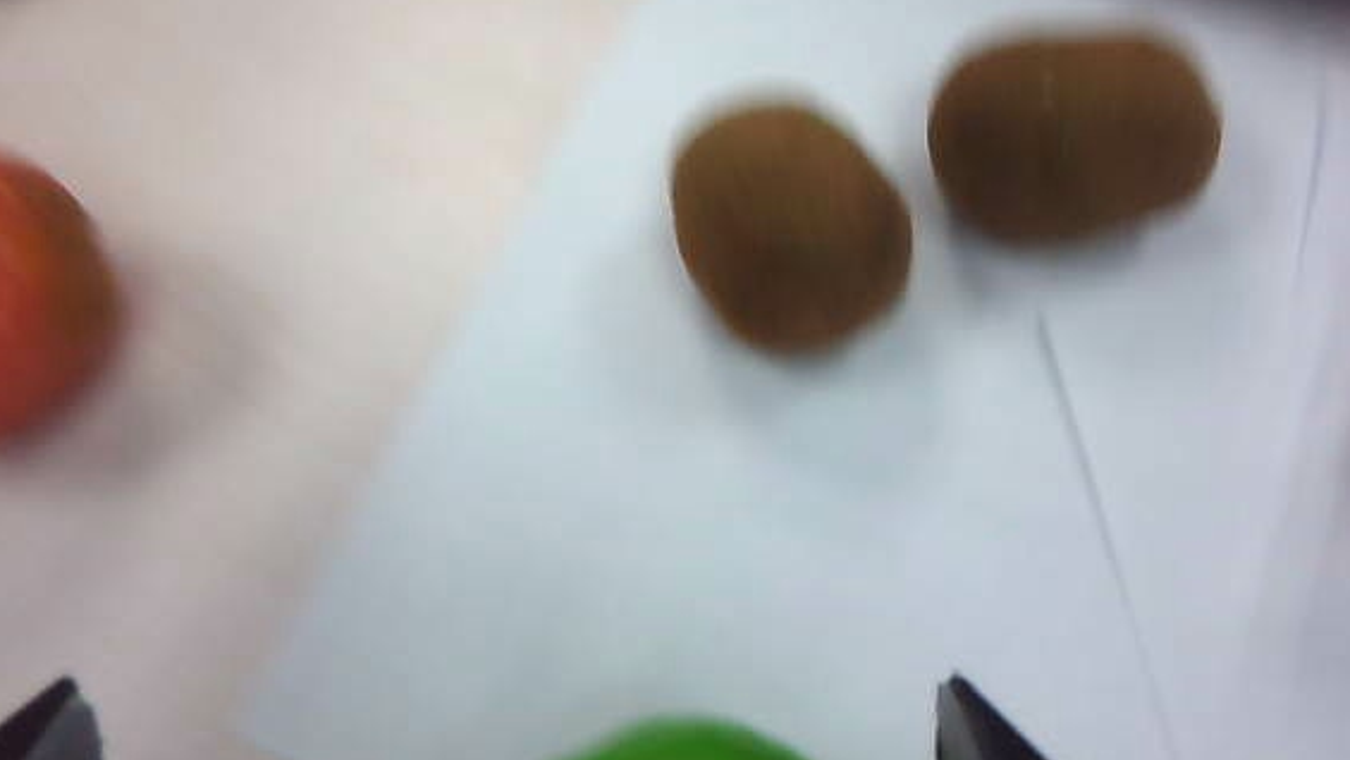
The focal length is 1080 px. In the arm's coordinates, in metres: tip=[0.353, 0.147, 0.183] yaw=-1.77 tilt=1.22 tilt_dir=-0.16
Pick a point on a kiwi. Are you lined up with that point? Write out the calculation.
Kiwi: pixel (794, 230)
Going straight down, the gripper lands: below the image
Offset right in the image ≈ 0.038 m
Offset up in the image ≈ 0.139 m
Image right, in the arm's axes = (cos(yaw), sin(yaw)) = (cos(-1.77), sin(-1.77)) = (-0.198, -0.980)
Image up, in the arm's axes = (-sin(yaw), cos(yaw)) = (0.980, -0.198)
Move = offset right × image right + offset up × image up = 0.038 × (-0.198, -0.980) + 0.139 × (0.980, -0.198) = (0.129, -0.065) m
Target = tip + move = (0.353, 0.147) + (0.129, -0.065) = (0.482, 0.082) m
Length of the move = √(0.129² + (-0.065)²) = 0.144 m
Lined up (within 0.02 m)? 0.144 ≥ 0.02, so no
